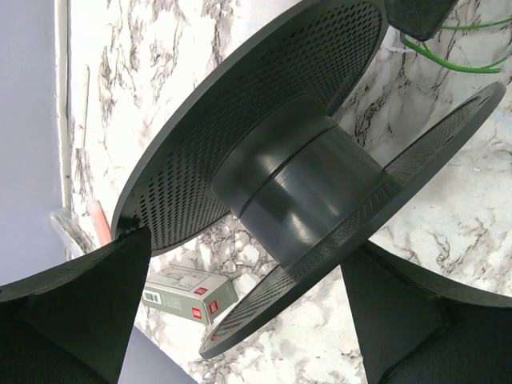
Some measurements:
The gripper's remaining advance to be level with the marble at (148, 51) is 26.8 cm.
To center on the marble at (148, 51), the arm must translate left.
